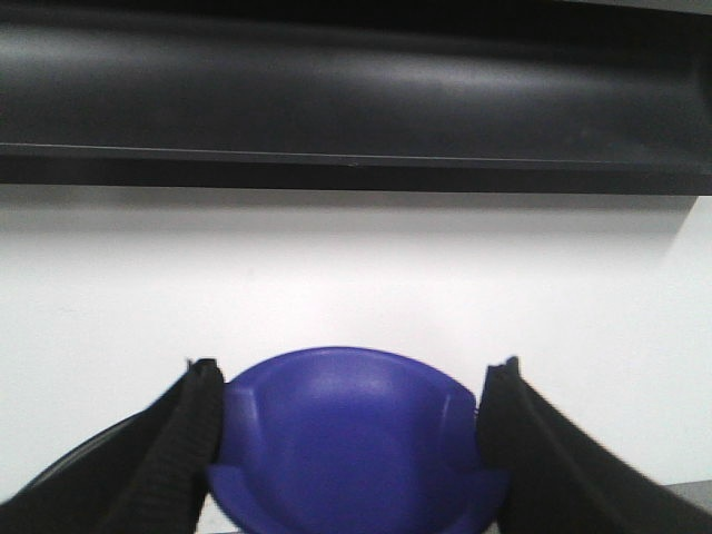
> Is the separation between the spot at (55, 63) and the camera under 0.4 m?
yep
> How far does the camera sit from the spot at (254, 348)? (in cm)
From where the picture was taken, the spot at (254, 348) is about 42.7 cm away.
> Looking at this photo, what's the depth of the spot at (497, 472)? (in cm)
In this image, the depth of the spot at (497, 472) is roughly 10.2 cm.
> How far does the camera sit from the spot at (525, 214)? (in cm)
The distance from the camera to the spot at (525, 214) is 43.9 cm.
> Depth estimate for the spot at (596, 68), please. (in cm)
The camera is separated from the spot at (596, 68) by 38.9 cm.
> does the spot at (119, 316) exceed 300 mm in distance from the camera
yep
